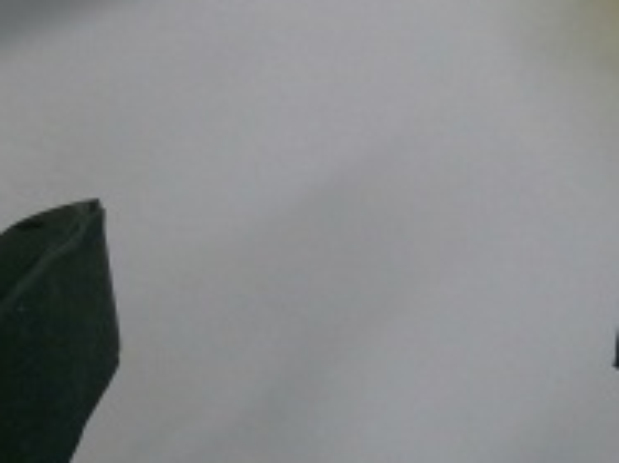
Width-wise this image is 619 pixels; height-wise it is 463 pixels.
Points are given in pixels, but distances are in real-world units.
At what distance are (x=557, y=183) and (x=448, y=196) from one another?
0.114ft

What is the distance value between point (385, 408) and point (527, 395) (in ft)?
0.123

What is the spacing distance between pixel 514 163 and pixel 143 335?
11.4 centimetres

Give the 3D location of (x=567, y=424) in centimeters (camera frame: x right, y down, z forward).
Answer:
(6.4, 4.8, 17.5)

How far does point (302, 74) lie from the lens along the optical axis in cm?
20.4

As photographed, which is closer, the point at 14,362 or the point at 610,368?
the point at 14,362

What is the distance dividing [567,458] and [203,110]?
0.420ft

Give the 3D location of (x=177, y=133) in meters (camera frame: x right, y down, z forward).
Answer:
(-0.034, -0.025, 0.188)

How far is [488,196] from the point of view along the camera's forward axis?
20.0 cm

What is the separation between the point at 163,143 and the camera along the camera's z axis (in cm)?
18.6

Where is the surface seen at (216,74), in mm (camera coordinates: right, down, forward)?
(-25, -43, 198)

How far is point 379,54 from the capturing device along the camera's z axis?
21.3cm

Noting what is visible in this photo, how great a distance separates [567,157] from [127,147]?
12.5cm

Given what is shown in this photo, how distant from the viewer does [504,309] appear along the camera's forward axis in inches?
7.31

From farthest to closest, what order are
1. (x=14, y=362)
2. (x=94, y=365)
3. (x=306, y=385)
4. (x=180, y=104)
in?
(x=180, y=104)
(x=306, y=385)
(x=94, y=365)
(x=14, y=362)

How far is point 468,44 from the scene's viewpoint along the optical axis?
0.221 meters

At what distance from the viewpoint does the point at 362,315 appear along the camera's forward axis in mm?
177

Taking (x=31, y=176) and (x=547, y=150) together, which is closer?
(x=31, y=176)

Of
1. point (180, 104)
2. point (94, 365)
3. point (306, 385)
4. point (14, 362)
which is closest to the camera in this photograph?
point (14, 362)

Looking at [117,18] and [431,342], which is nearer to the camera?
[431,342]

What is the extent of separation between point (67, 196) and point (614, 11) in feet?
0.605

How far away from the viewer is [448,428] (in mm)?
169

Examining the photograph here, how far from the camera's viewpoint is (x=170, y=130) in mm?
188
